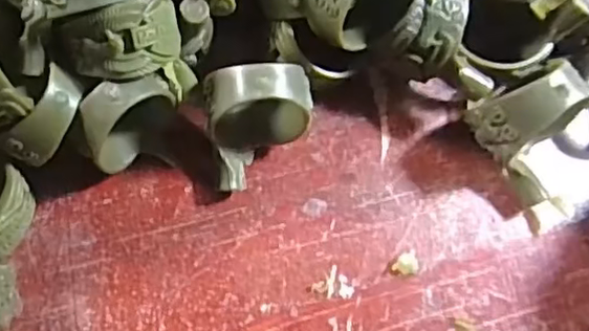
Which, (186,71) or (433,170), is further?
(433,170)

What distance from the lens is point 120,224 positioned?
167mm

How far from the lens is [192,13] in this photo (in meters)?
0.16

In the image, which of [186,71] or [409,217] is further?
[409,217]

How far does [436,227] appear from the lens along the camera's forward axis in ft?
0.60

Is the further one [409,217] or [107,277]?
[409,217]

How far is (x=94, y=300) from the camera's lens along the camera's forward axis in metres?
0.16

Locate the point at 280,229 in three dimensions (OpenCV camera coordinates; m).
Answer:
(-0.004, 0.017, 0.175)

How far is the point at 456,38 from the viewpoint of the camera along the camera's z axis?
173 mm

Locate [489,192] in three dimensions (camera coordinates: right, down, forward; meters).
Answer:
(0.051, 0.006, 0.190)

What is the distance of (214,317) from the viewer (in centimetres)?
16.5

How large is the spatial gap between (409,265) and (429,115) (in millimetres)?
44

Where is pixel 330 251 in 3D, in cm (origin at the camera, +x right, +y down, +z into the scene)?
(0.8, 2.2, 17.6)

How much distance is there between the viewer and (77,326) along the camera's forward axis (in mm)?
157

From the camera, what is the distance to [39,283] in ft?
0.52

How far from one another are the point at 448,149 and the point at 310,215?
4.4 cm

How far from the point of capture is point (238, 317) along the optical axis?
16.7cm

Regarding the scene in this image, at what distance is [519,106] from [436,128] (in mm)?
26

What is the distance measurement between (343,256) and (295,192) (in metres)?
0.02
